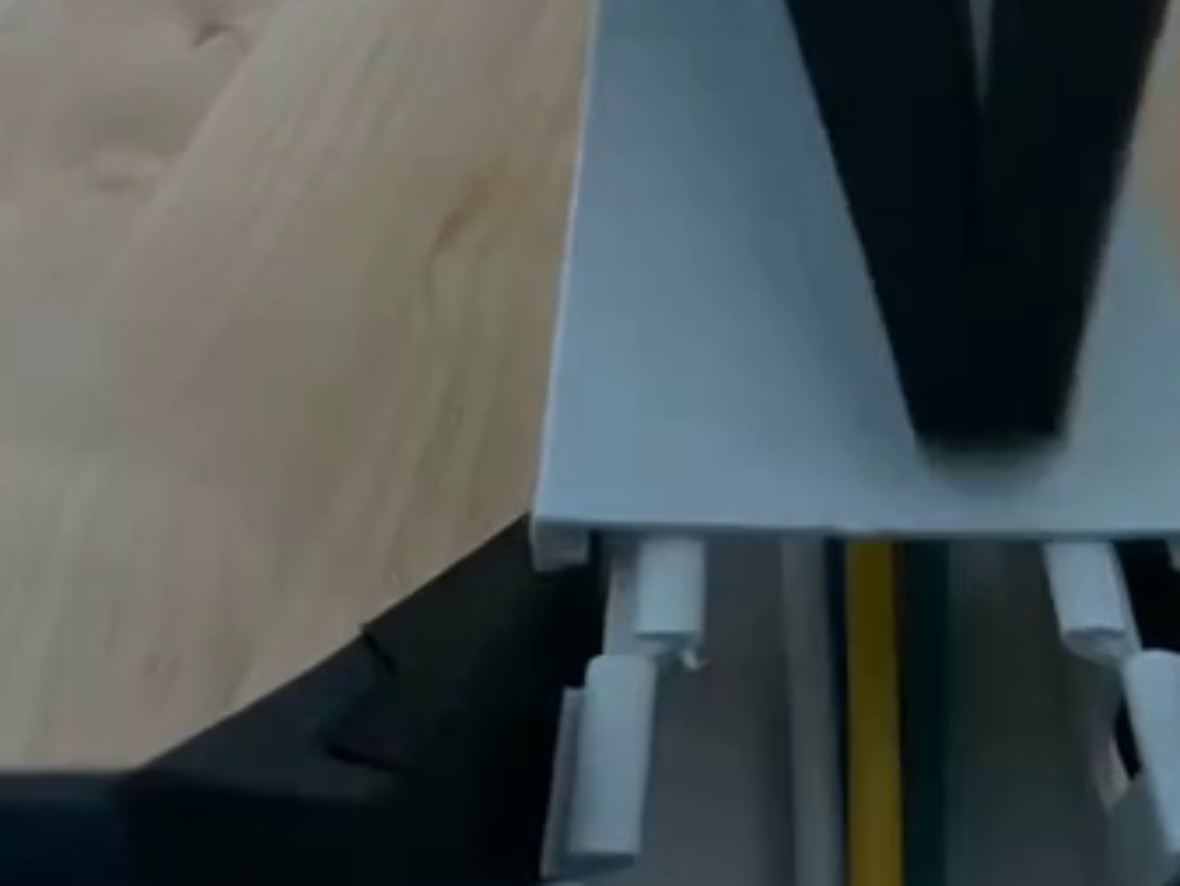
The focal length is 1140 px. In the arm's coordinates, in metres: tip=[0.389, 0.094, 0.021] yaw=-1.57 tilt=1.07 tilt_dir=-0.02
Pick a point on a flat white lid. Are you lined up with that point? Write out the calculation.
Flat white lid: at (747, 229)
Where the gripper would land if it went straight down: (858, 540)
Error right in the picture: about -0.011 m
Error up in the picture: about 0.011 m
Picture right, in the arm's axes = (cos(yaw), sin(yaw)) = (cos(-1.57), sin(-1.57)) = (0.001, -1.000)
Picture up, in the arm's axes = (-sin(yaw), cos(yaw)) = (1.000, 0.001)
Move = error right * picture right + error up * picture up = -0.011 * (0.001, -1.000) + 0.011 * (1.000, 0.001) = (0.011, 0.011) m
Target = tip + move = (0.389, 0.094) + (0.011, 0.011) = (0.400, 0.105) m
Distance to move = sqrt(0.011^2 + 0.011^2) = 0.016 m
Lined up (within 0.02 m)? 0.016 < 0.02, so yes
